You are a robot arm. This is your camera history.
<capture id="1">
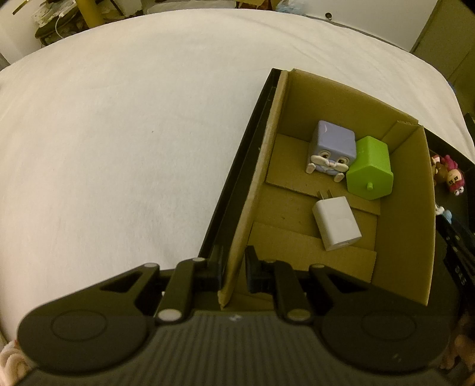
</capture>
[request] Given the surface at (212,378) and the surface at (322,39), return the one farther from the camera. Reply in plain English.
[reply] the surface at (322,39)
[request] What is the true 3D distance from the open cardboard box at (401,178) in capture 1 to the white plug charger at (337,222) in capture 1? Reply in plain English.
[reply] ~3.3 inches
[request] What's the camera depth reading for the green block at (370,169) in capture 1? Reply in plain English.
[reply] 6.7 inches from the camera.
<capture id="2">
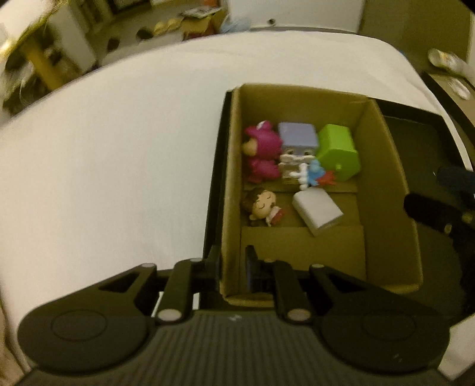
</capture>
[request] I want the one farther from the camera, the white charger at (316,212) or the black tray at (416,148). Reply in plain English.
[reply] The black tray sits farther back.
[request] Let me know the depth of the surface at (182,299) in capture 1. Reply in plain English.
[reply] It's about 2.5 inches away.
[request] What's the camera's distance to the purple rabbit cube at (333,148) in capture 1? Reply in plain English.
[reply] The camera is 7.0 inches from the purple rabbit cube at (333,148) in capture 1.
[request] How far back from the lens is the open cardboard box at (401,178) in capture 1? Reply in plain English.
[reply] Maybe 6.6 inches.
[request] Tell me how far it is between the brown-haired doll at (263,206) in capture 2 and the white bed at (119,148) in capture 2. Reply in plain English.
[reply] The distance is about 9.1 inches.
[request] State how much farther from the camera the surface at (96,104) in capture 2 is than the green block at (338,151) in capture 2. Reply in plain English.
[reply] The surface at (96,104) in capture 2 is farther by 6.1 inches.
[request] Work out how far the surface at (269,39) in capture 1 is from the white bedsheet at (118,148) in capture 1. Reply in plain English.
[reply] That's roughly 11.5 inches.
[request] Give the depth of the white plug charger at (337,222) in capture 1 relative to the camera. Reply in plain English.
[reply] 6.9 inches or so.
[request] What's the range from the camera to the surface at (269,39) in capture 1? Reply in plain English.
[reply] That's 11.9 inches.
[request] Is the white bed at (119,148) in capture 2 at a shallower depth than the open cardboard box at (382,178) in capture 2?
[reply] No
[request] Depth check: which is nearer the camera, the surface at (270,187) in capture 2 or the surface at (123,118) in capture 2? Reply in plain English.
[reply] Should be the surface at (270,187) in capture 2.
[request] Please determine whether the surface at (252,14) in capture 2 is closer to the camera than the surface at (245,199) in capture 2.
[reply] No
